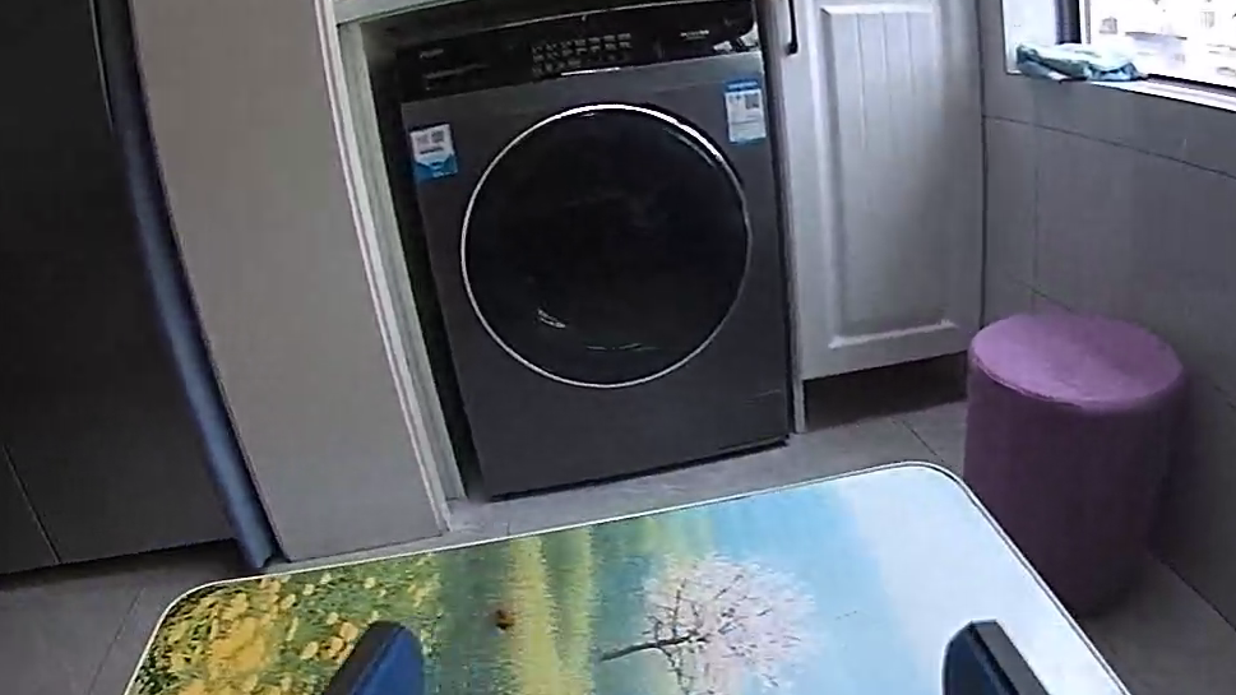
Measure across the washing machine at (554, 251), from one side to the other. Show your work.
Actual size ≈ 58.8 cm
Opposite edges: (431, 269), (779, 219)
Apparent size = √((779 − 431)² + (269 − 219)²) = 352 px
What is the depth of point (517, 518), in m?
1.377
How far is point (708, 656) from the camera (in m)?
0.409
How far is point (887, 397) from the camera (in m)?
1.647
